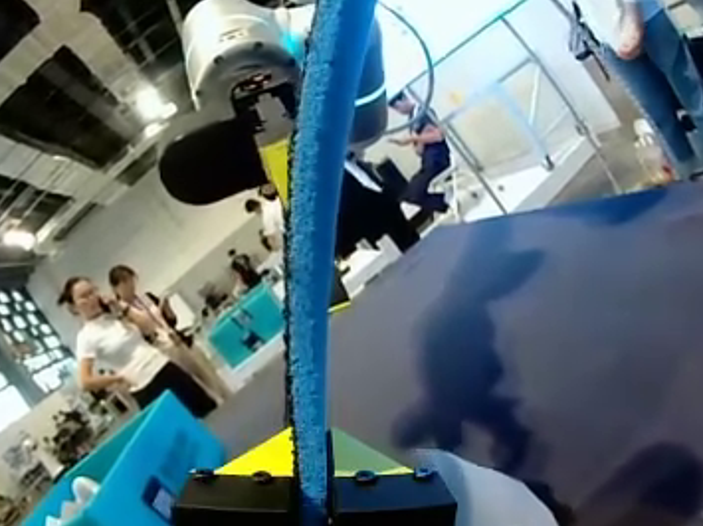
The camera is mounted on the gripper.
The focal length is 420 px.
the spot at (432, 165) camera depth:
10.9 feet.
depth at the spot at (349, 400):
1.7 feet.
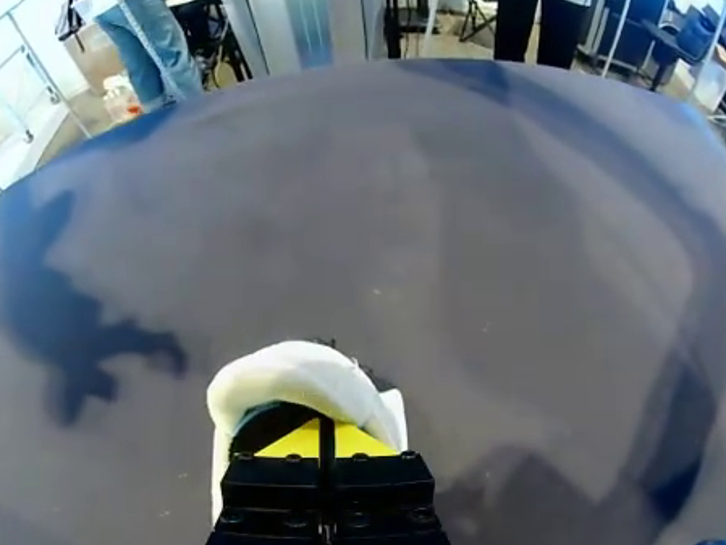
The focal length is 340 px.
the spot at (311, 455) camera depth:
0.3 feet.
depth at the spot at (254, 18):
1.8 feet.
